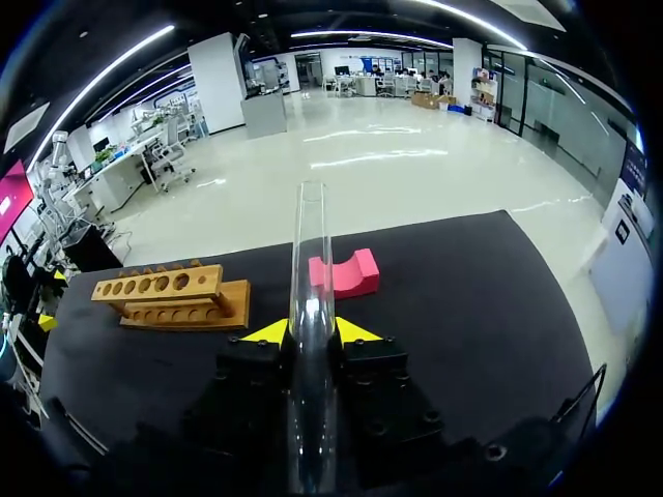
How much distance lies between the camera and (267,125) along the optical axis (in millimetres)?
3232

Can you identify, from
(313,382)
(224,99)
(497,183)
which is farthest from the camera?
(224,99)

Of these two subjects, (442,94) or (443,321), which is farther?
(442,94)

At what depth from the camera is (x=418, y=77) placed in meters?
4.532

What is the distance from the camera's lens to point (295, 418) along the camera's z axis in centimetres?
7.9

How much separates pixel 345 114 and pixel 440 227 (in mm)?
4281

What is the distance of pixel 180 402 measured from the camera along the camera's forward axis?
6.49 inches

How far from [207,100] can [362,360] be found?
5283 millimetres

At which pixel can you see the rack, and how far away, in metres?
(171,295), 0.181 metres

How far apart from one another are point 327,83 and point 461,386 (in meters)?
6.831

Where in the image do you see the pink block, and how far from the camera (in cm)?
(345, 273), 25.7 cm

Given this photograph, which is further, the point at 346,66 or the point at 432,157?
the point at 346,66

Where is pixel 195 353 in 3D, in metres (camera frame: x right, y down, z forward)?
(-0.153, 0.139, 0.214)

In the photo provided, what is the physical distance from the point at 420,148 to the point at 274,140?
218.1cm

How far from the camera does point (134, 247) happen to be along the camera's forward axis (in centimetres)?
163.8

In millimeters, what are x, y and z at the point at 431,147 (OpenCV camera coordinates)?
(1557, -1297, 2535)

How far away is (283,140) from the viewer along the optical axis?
121.28 inches

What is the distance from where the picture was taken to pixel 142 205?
2283 mm

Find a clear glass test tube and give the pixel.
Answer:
[311, 259]

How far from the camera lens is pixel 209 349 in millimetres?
219
